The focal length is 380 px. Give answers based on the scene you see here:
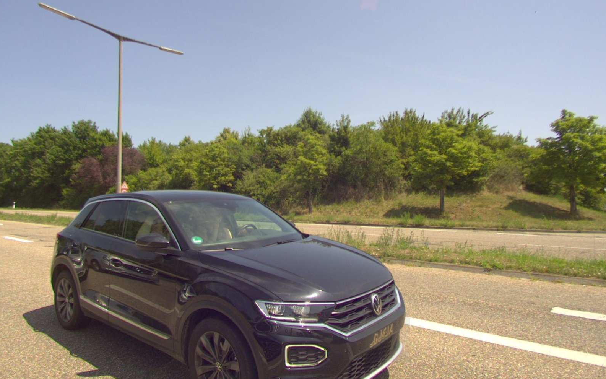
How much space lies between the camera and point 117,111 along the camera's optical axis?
17.1 meters

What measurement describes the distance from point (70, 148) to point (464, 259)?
194 ft

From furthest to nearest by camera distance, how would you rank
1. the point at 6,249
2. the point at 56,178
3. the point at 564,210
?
1. the point at 56,178
2. the point at 564,210
3. the point at 6,249

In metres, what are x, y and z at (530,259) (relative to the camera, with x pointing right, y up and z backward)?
(4.39, -1.32, -7.79)

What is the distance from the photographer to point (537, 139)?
27.6 meters

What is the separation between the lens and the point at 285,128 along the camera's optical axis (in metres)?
38.1

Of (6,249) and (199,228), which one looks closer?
(199,228)

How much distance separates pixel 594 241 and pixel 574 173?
642 inches

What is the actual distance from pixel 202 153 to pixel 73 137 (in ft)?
86.8

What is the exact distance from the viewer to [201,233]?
427cm

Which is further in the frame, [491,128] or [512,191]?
[491,128]

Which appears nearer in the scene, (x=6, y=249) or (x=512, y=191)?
(x=6, y=249)

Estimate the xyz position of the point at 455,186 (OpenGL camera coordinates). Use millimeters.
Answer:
(11841, 207, -30854)

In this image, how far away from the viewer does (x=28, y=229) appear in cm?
1761

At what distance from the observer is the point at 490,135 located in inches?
1329

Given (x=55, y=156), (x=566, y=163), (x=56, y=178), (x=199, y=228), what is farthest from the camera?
(x=56, y=178)

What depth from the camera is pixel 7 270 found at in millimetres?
7332

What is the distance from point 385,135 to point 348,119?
3.49m

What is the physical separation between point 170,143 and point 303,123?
85.2ft

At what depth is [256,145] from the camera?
42.5m

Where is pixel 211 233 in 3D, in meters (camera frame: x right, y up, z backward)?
(-1.04, -0.48, -4.24)

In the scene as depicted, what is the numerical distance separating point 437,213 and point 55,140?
53281 millimetres

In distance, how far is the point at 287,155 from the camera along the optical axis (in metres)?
34.3
